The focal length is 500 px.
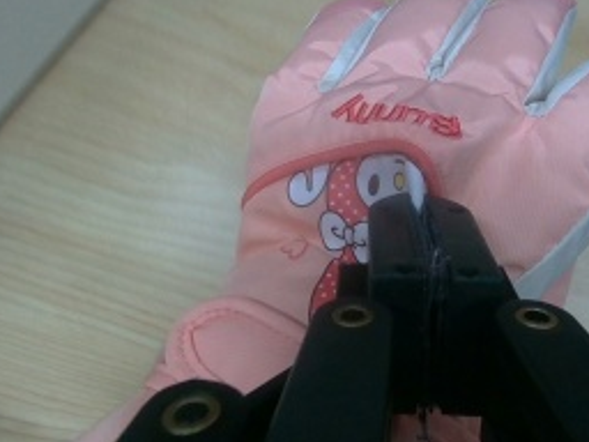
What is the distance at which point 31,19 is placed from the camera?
254 millimetres

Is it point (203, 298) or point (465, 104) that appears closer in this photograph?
point (465, 104)

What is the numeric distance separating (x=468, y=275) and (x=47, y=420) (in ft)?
0.59

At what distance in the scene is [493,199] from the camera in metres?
0.12

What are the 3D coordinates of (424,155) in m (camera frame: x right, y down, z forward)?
(0.035, -0.018, 0.131)

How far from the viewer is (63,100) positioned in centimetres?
26.6

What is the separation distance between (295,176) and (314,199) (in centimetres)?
1.0

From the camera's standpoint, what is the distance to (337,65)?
6.67 inches

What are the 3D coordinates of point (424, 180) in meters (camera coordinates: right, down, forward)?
(0.034, -0.011, 0.127)

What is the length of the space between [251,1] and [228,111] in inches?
3.12

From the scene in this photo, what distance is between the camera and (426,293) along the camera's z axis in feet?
0.26

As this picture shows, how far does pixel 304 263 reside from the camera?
0.455 ft

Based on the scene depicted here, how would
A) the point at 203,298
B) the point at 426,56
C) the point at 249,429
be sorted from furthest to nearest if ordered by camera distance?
the point at 203,298 → the point at 426,56 → the point at 249,429

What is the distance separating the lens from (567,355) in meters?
0.06

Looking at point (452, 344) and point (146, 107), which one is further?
point (146, 107)

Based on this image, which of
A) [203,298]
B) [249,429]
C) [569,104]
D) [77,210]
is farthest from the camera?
[77,210]

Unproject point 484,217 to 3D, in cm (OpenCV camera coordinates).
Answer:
(4.9, -0.1, 12.3)

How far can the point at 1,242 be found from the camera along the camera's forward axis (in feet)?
0.76

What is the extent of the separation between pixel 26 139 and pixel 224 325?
7.14 inches

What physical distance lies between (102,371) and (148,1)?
20.3 cm

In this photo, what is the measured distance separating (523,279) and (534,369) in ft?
0.20

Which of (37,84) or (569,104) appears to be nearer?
(569,104)

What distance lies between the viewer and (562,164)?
11.9 cm
